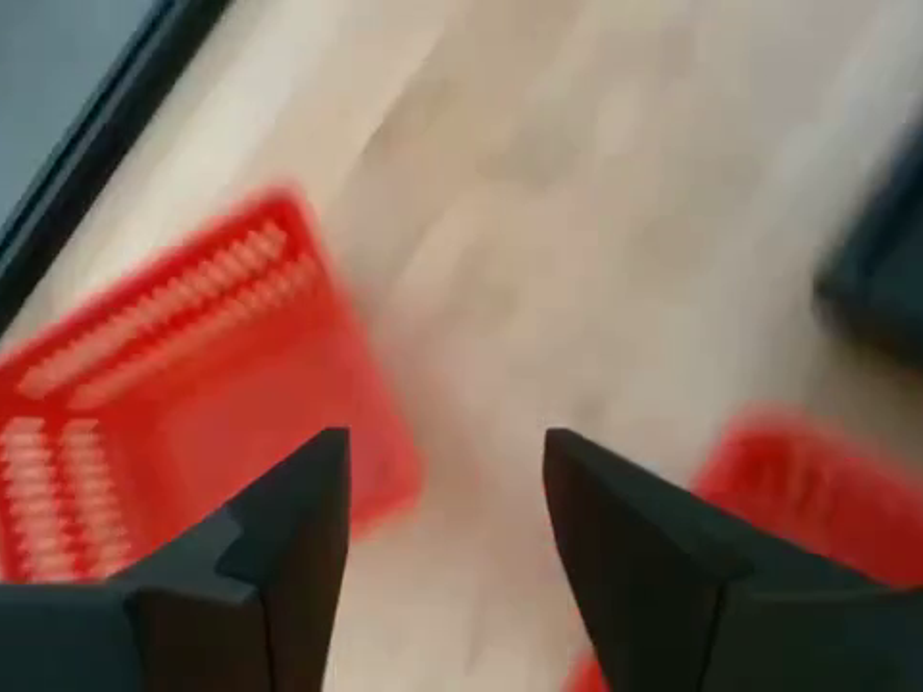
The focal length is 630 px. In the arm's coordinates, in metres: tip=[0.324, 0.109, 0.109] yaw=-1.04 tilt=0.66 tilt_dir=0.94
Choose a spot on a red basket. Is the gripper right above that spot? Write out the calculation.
Red basket: at (141, 412)
Going straight down, the gripper lands at: (518, 486)
Gap right in the picture ≈ -0.165 m
Gap up in the picture ≈ 0.034 m
Picture right, in the arm's axes = (cos(yaw), sin(yaw)) = (cos(-1.04), sin(-1.04)) = (0.506, -0.862)
Picture up, in the arm's axes = (-sin(yaw), cos(yaw)) = (0.862, 0.506)
Move = gap right × picture right + gap up × picture up = -0.165 × (0.506, -0.862) + 0.034 × (0.862, 0.506) = (-0.054, 0.159) m
Target = tip + move = (0.324, 0.109) + (-0.054, 0.159) = (0.270, 0.268) m
Length of the move = √((-0.054)² + 0.159²) = 0.168 m
Lined up (within 0.02 m)? 0.168 ≥ 0.02, so no
